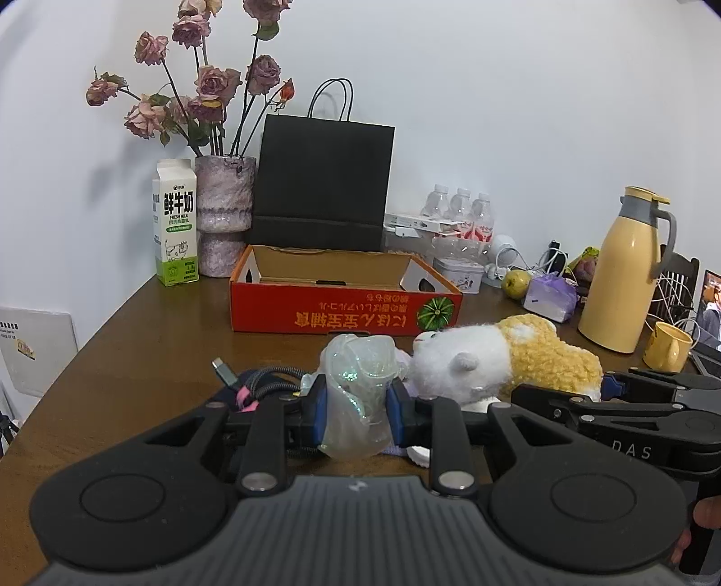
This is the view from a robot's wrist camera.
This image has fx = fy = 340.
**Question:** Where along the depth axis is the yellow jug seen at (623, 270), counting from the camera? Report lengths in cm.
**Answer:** About 47.0 cm.

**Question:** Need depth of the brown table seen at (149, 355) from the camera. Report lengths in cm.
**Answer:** That's 34.7 cm.

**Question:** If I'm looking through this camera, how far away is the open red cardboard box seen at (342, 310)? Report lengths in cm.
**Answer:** Close to 44.9 cm.

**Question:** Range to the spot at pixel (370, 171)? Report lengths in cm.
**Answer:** Looks like 61.1 cm.

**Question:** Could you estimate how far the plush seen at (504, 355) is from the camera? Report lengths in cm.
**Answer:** Looks like 20.1 cm.

